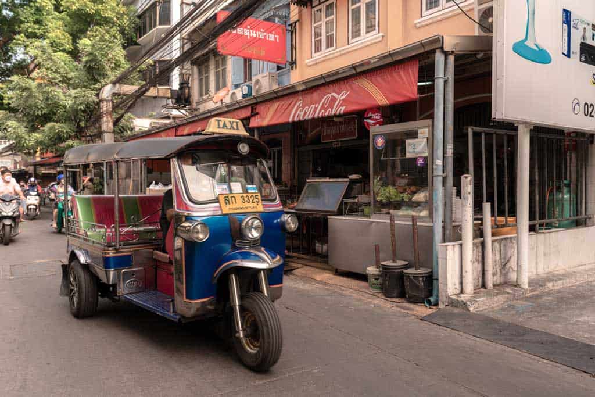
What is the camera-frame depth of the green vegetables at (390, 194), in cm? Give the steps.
Edges: (377, 196), (401, 194)
Real size parallel to the image plane ≈ 39.3 cm
Size in the image = √((401 − 377)² + (196 − 194)²) = 24 px
Focal length ≈ 480 px
Distance from the camera = focal length × real size / size in the image = 480 × 39.3 / 24 = 786.0 cm
